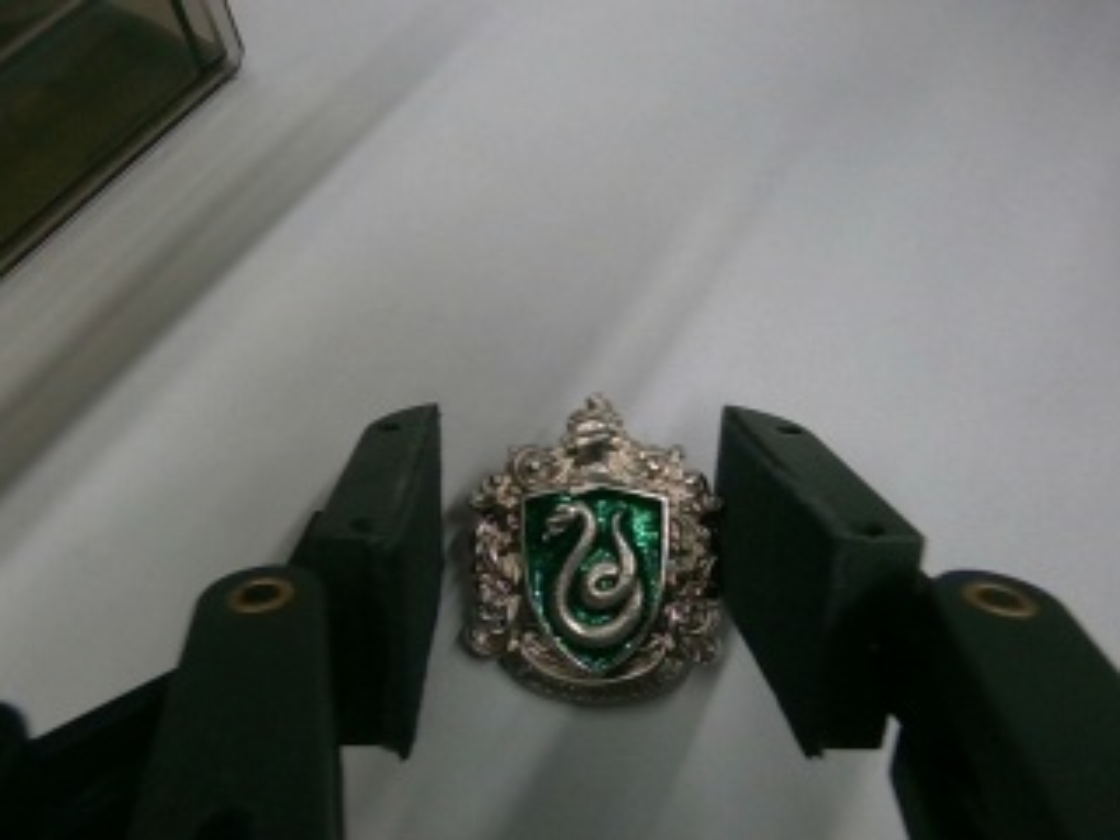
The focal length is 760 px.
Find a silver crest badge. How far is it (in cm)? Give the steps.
Position in the image: (593, 617)
Endpoints: (593, 397), (593, 701)
Span in the image = 701 − 397 = 304 px
Physical span ≈ 4.1 cm
Distance from the camera = focal length × physical span ÷ span in the image = 760 × 4.1 ÷ 304 = 10.2 cm
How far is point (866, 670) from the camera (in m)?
0.071
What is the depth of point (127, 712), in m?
0.063
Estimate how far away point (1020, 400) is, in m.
0.125
